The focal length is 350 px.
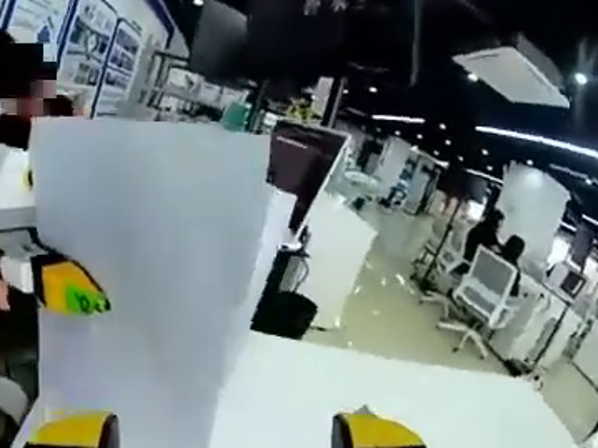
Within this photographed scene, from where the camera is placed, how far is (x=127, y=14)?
279.9cm

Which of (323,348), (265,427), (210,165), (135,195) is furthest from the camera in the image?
(323,348)

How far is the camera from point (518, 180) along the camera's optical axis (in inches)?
202.14

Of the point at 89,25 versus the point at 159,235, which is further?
the point at 89,25

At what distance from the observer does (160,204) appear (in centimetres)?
12.7

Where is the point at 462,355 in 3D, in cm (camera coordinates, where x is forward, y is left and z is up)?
(279.9, -154.2, -112.2)

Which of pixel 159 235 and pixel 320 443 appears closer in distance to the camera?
pixel 159 235

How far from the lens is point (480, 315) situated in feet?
8.778

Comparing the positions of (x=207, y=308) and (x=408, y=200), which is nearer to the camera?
(x=207, y=308)

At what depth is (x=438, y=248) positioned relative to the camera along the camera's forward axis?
157.47 inches

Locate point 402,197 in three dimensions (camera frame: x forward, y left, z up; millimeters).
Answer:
(5463, -1664, 442)

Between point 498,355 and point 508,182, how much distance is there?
3.452 meters

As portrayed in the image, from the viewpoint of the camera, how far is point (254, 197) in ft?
0.349

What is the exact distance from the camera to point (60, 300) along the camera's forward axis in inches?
6.20

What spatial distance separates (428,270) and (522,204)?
8.477 feet

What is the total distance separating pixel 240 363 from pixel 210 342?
426mm

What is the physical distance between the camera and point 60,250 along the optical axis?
0.181 meters

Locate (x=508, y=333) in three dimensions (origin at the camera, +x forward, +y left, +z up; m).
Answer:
(2.863, -2.104, -0.968)

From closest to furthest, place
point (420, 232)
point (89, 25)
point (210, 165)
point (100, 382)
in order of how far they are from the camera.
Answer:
1. point (210, 165)
2. point (100, 382)
3. point (89, 25)
4. point (420, 232)

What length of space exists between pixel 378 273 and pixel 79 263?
4172 millimetres

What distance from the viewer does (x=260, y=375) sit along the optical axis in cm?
50.0

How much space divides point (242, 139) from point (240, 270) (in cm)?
4.2

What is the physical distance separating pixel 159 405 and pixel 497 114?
5154mm
